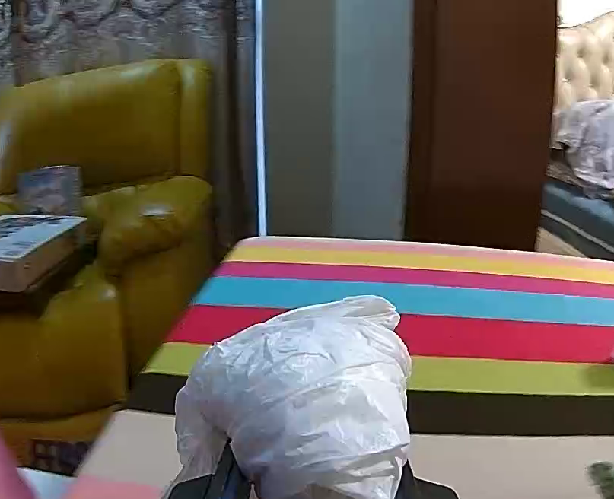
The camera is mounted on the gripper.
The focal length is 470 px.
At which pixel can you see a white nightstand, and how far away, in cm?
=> I'd need a view that shows the white nightstand, and this one doesn't.
Give a pixel on the striped table, and its distance along the optical axis in cm.
=> x=501, y=300, 41.8 cm
Give the pixel coordinates of a crumpled white plastic bag.
=> x=310, y=414
How far off is the surface at x=491, y=417 from whoever took this picture? Give it in cm.
=> About 26.7 cm
From the camera, how far is the yellow armchair near x=82, y=255? Give it in cm.
=> About 112.0 cm
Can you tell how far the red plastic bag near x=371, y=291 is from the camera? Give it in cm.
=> I don't see a red plastic bag.
